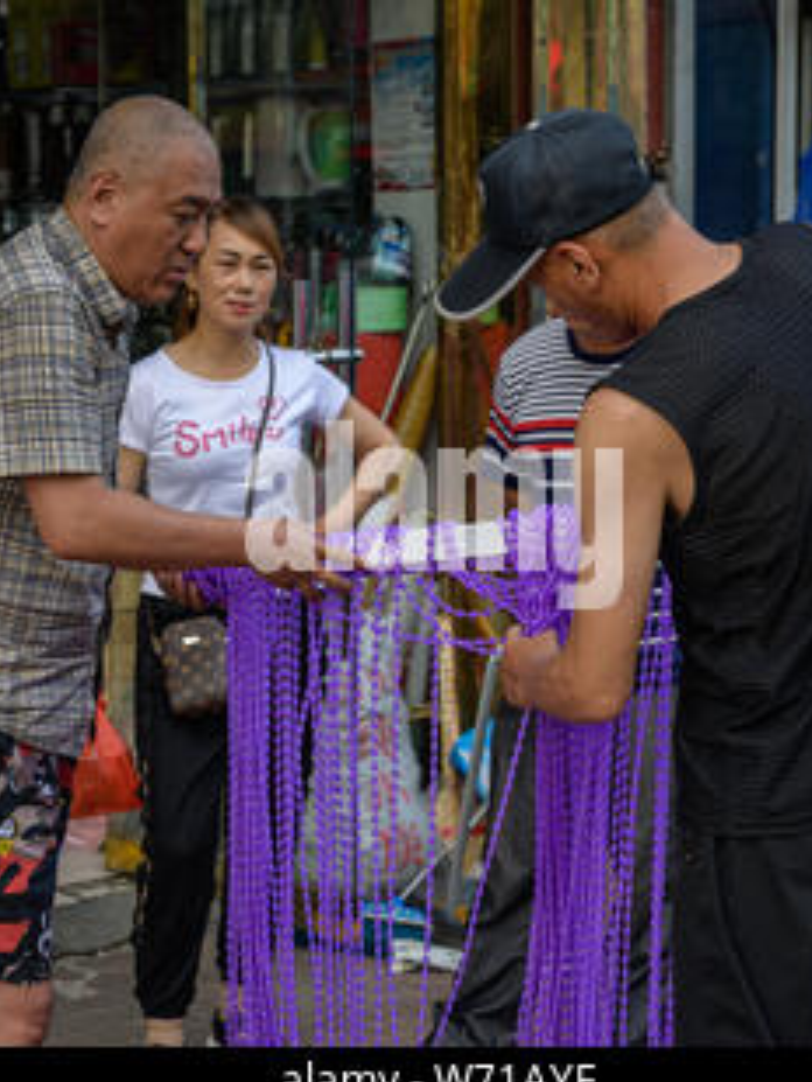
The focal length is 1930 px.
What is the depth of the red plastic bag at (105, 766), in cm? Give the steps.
Opposite edges: (101, 697), (100, 817)
True size ≈ 29.6 cm
Size in the image = √((101 - 100)² + (817 - 697)²) = 120 px
Distance from the camera = focal length × true size / size in the image = 1930 × 29.6 / 120 = 476.1 cm
